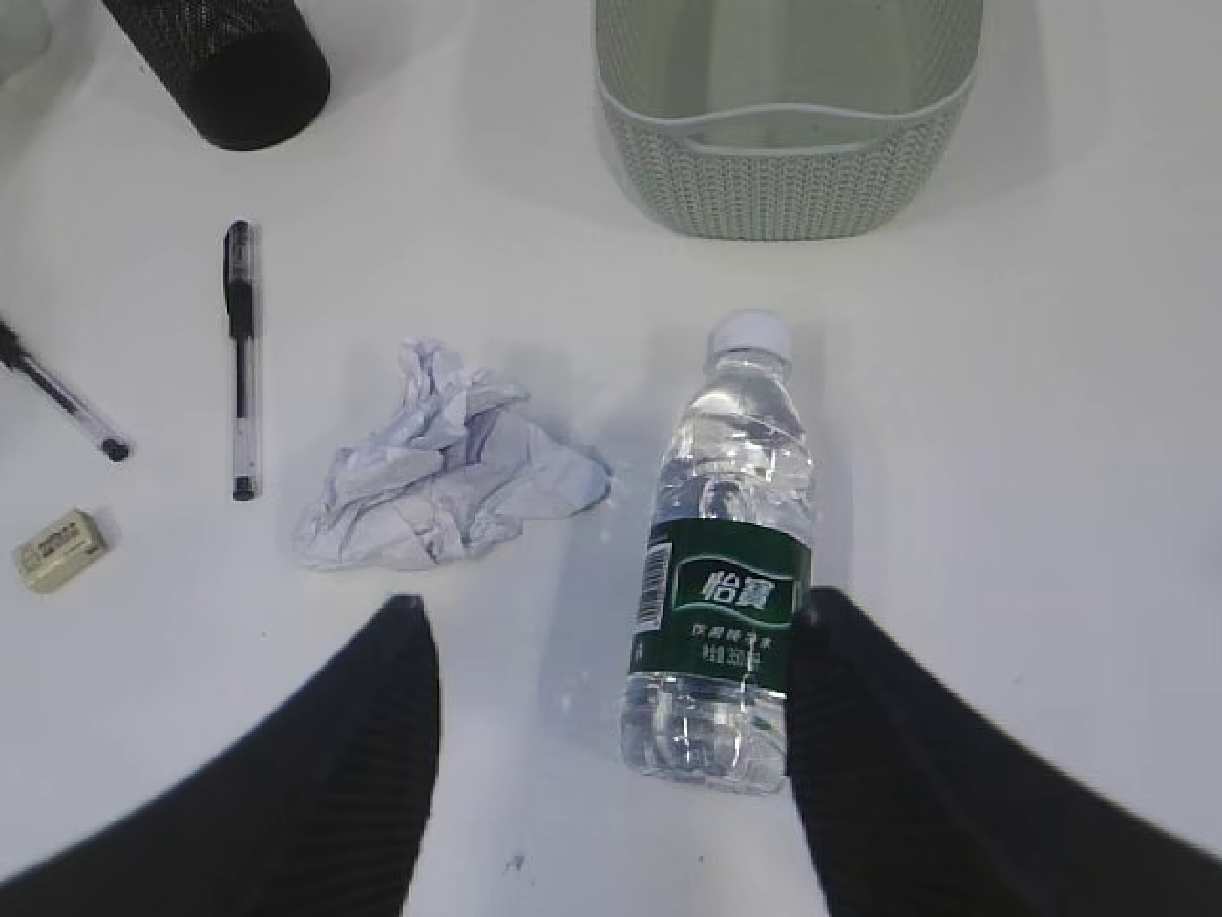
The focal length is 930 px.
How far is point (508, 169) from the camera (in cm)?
47.6
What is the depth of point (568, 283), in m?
0.442
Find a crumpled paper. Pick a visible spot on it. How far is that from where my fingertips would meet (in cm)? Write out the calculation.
Where the fingertips would meet: at (605, 619), depth ≈ 12.1 cm
Crumpled paper: at (449, 488), depth ≈ 37.6 cm
Ahead = object depth - fingertip depth = 37.6 - 12.1 = 25.5 cm
Right of the fingertips ≈ -6.5 cm
Down from the fingertips ≈ 0.1 cm
Straight-line distance = √(ahead² + right² + down²) = √(25.5² + (-6.5)² + 0.1²) = 26.3 cm
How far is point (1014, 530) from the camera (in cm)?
36.5
